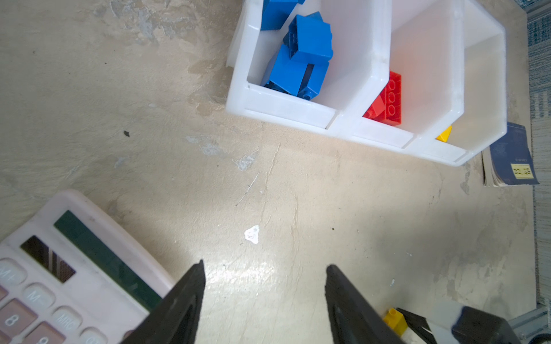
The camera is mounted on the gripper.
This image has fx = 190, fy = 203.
closer to camera: the pink calculator at pixel [74, 268] or pixel [106, 211]?
pink calculator at pixel [74, 268]
Give the 3D distance separating the blue container at pixel [289, 109] and the pink calculator at pixel [74, 268]. Report lengths in centimeters. Just the number.
19.2
camera to the blue container at pixel [289, 109] distance pls
Report lengths in centimeters. Just the number.
17.8
